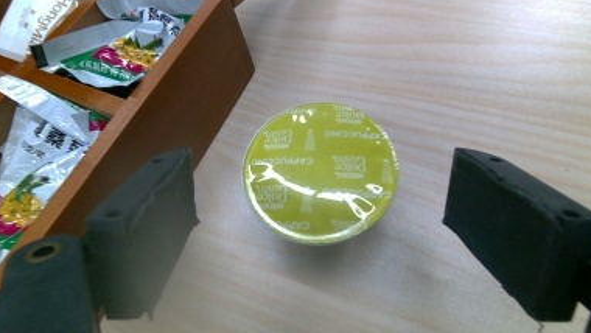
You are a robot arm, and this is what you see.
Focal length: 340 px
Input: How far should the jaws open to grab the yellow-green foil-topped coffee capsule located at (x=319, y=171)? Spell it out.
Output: Five centimetres.
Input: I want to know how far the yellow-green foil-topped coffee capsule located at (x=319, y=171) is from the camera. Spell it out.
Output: Eleven centimetres.
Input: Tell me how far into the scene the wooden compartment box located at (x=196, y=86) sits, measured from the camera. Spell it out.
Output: Fifteen centimetres.
